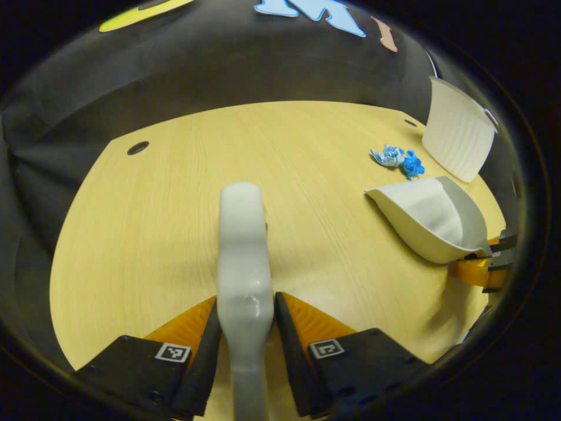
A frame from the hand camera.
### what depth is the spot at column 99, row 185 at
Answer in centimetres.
22.5 cm.

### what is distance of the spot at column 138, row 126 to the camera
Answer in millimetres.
373 mm.

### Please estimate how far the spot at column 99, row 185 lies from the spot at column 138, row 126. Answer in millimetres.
279 mm.

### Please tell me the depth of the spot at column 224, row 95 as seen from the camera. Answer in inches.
17.0 in.

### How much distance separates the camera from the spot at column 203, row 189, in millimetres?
234 mm.

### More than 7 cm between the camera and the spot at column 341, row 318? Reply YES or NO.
YES.

